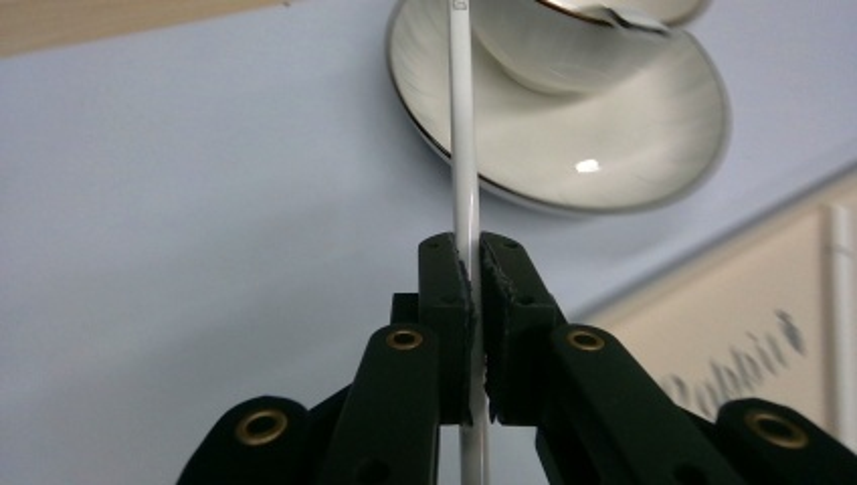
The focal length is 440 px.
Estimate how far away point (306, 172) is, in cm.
21.6
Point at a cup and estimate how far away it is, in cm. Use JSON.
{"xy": [568, 45], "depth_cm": 18.5}
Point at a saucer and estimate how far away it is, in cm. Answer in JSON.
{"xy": [611, 150], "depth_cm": 23.6}
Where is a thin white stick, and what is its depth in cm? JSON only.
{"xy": [839, 217], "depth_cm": 24.6}
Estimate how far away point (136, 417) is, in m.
0.163
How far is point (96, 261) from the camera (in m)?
0.186
